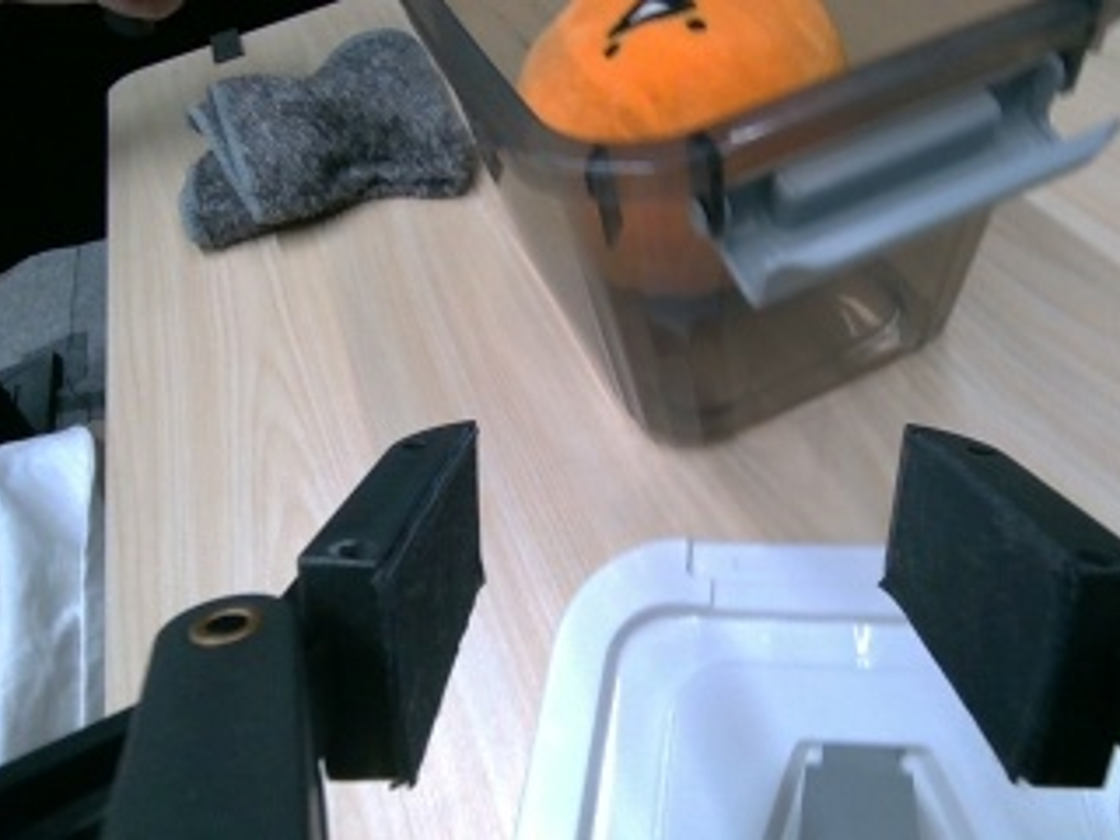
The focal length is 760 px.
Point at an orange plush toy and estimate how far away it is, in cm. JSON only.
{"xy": [645, 68], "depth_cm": 22.9}
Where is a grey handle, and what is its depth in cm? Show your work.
Position in the image: (971, 148)
Edges: (889, 120), (936, 225)
Apparent size = sqrt((936 - 889)^2 + (225 - 120)^2) = 115 px
Physical size: about 2.6 cm
Depth = focal length * physical size / apparent size = 760 * 2.6 / 115 = 17.2 cm
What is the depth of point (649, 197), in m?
0.156
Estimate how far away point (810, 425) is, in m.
0.265
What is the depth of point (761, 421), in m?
0.267
